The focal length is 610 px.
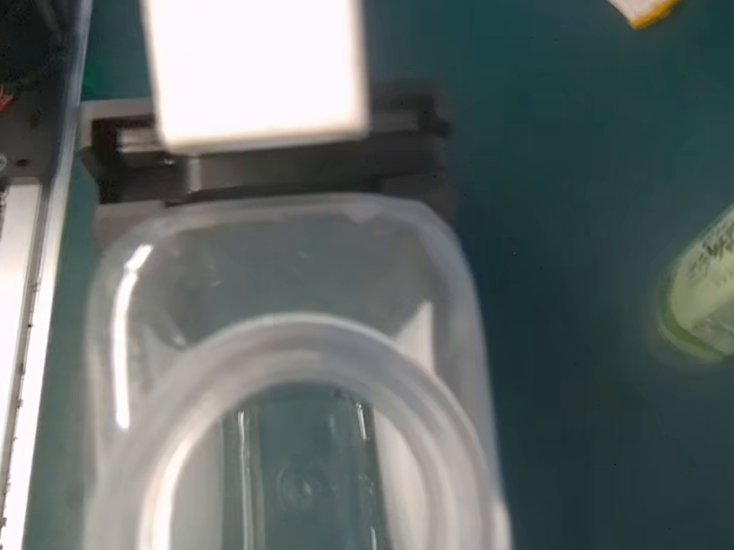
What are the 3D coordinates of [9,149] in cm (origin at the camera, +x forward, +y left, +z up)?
(42.9, 25.4, 8.3)

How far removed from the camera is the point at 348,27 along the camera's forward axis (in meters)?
0.09

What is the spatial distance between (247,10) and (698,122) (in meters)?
0.51

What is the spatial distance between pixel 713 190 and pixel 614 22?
0.553 feet

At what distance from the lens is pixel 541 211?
1.482 ft

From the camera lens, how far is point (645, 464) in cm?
37.9

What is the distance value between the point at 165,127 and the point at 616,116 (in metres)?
0.47

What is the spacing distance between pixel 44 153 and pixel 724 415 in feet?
1.61

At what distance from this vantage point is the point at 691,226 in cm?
45.6

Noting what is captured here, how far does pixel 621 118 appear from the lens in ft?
1.62

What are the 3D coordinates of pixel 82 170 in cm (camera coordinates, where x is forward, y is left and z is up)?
(43.6, 20.6, 7.1)

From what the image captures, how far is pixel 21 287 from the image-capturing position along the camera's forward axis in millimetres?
397

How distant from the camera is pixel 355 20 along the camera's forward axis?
0.303 ft

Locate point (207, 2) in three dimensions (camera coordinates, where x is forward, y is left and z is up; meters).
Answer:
(0.090, 0.024, 0.038)

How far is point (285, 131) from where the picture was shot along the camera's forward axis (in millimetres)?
95

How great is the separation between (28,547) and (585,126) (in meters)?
0.47

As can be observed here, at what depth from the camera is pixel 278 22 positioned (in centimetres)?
9.1
